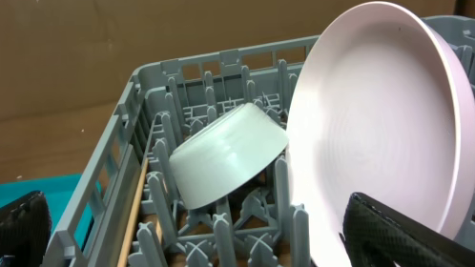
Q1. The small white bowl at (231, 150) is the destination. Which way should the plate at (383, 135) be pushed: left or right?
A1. Left.

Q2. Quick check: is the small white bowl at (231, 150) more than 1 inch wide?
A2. Yes.

